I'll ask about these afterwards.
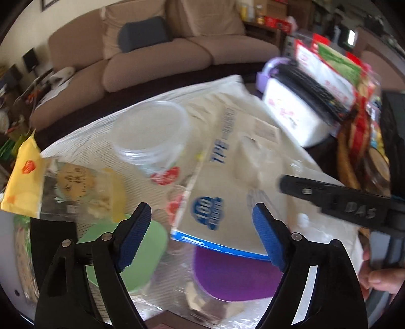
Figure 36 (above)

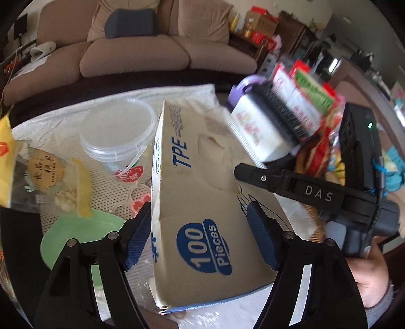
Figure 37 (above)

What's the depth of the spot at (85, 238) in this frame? The depth is 149 millimeters.
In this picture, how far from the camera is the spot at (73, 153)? About 231 millimeters from the camera.
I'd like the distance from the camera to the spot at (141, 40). It's 678 millimeters away.
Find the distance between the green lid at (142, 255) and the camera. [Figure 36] Maybe 153 millimeters.
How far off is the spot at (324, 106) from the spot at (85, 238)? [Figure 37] Around 545 millimeters.
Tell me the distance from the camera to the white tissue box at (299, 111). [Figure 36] It's 255 millimeters away.
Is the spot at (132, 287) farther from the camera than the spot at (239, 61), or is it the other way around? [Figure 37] I think the spot at (239, 61).
